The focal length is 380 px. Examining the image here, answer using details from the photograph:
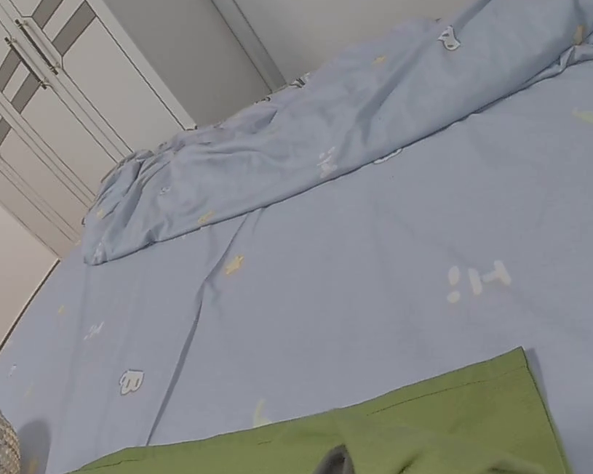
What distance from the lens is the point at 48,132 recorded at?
4.664 feet

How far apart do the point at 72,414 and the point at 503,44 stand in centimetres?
75.0

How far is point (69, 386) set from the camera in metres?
0.524

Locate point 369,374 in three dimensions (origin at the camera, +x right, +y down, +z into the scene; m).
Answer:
(0.050, 0.098, 0.254)

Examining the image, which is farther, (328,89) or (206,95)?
(206,95)

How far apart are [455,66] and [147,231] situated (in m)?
0.595

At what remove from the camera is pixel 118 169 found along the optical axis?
106.8 cm

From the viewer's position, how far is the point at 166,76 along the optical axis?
114.1cm

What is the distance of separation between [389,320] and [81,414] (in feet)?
1.418

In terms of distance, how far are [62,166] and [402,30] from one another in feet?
5.021

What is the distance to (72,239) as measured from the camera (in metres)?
2.002

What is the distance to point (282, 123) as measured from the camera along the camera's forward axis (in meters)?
0.591

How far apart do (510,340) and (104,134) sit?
1499 mm

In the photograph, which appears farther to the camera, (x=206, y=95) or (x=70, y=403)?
(x=206, y=95)

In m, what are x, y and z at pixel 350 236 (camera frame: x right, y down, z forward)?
(0.055, -0.001, 0.383)

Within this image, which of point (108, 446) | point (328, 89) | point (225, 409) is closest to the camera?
point (225, 409)

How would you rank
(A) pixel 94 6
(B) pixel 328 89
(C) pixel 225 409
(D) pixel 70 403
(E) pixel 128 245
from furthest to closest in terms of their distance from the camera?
1. (A) pixel 94 6
2. (E) pixel 128 245
3. (B) pixel 328 89
4. (D) pixel 70 403
5. (C) pixel 225 409

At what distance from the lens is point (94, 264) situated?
86.8 centimetres

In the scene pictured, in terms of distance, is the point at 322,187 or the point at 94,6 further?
the point at 94,6

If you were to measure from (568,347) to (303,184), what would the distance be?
0.391m

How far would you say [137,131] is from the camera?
1302 mm

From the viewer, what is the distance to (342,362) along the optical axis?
0.904 feet

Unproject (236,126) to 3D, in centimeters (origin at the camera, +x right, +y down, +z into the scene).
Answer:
(-13.7, -24.4, 83.1)
